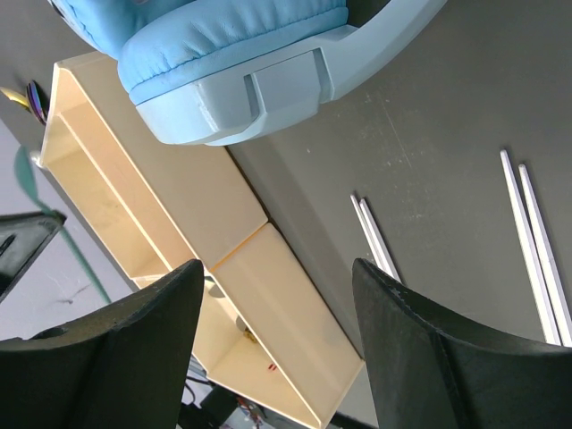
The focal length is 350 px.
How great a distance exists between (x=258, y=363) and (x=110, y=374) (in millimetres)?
376

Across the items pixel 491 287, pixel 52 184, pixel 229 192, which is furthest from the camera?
pixel 52 184

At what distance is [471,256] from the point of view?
0.640 ft

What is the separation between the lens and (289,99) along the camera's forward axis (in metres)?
0.125

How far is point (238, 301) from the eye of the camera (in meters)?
0.260

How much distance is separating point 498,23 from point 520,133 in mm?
45

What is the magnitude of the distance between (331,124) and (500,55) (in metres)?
0.091

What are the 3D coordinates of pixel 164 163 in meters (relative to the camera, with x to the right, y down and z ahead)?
(-0.085, -0.038, 0.246)

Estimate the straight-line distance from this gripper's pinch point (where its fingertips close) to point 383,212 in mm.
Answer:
97

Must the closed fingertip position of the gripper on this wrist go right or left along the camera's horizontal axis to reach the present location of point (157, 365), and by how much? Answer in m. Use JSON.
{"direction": "left", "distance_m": 0.031}

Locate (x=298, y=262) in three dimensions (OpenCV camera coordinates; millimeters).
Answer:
(11, 39, 306)

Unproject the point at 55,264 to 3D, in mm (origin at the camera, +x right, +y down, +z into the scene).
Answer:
(-539, 109, 812)

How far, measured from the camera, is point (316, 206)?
25.4 centimetres

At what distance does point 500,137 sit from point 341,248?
135mm

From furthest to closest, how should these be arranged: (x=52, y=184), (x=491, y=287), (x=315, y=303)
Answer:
(x=52, y=184) → (x=315, y=303) → (x=491, y=287)

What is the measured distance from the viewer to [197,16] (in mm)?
108

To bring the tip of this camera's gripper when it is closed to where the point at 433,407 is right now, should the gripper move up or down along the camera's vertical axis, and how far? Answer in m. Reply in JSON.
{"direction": "down", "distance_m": 0.018}

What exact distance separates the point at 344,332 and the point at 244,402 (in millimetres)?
474

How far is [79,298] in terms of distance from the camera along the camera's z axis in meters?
0.836

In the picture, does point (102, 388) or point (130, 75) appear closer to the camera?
point (102, 388)

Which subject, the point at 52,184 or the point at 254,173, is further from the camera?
the point at 52,184

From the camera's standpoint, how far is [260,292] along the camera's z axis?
27.5cm

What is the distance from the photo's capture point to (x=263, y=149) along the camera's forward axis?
0.257m

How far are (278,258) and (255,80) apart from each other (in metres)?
0.191

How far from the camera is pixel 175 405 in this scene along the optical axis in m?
0.110

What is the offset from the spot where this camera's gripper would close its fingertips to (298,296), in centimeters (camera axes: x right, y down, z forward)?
(1.4, 4.7, 14.8)

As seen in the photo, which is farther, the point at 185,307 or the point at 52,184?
the point at 52,184
